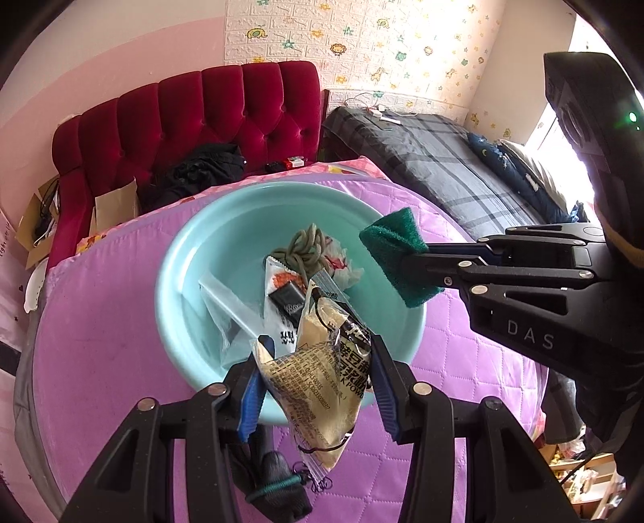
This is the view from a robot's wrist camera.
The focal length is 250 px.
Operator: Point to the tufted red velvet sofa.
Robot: (221,100)
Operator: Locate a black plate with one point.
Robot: No black plate in view.
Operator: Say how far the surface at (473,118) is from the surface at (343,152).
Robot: Approx. 60.2 in.
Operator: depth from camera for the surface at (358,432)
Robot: Approx. 9.4 in.
